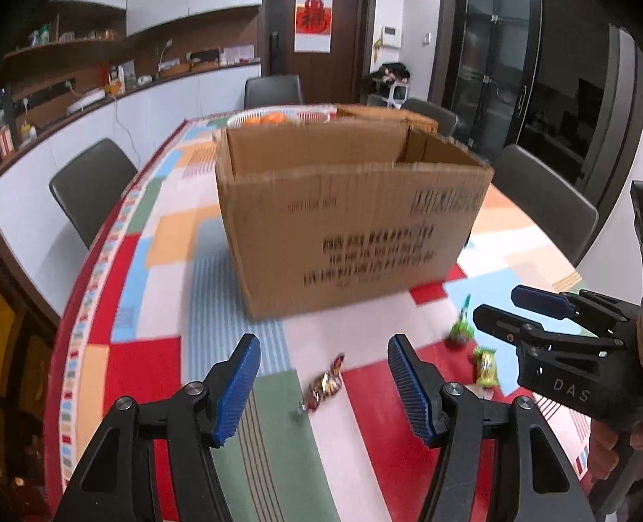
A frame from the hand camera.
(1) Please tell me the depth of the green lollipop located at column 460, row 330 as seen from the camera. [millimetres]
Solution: Around 218 mm.
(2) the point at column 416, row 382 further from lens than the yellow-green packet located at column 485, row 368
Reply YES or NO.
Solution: NO
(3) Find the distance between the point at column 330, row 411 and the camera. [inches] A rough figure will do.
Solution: Looks like 7 in.
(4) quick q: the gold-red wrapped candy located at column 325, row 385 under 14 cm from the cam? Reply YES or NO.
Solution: NO
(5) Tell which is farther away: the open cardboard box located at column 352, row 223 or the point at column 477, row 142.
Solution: The point at column 477, row 142 is further.
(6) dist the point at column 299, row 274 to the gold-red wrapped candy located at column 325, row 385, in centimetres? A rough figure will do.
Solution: Just about 9 cm.
